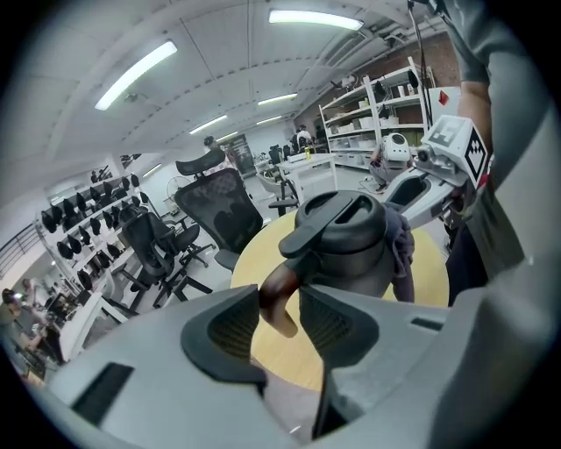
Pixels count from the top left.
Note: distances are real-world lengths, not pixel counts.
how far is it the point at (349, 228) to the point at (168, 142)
About 6.15 m
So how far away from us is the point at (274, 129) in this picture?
About 5.06 m
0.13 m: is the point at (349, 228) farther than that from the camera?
No
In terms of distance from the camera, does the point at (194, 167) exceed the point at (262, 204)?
No
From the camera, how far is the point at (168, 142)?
About 3.59 m
